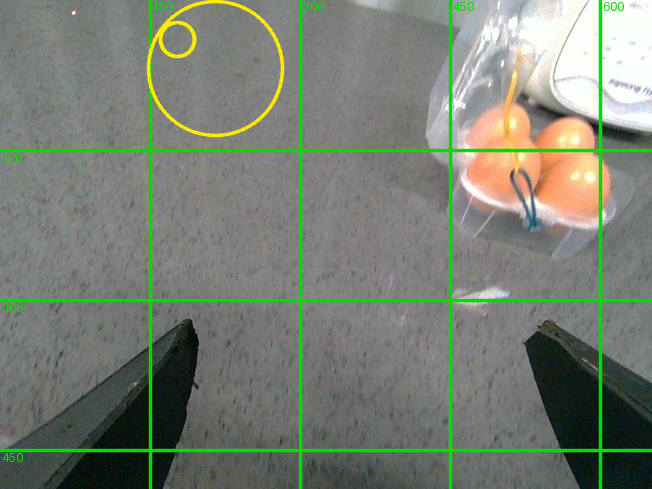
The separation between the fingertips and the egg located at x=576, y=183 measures 8.3 in.
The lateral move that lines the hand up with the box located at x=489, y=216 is 3.8 in right.
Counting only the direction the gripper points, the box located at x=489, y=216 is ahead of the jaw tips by 6.2 in.
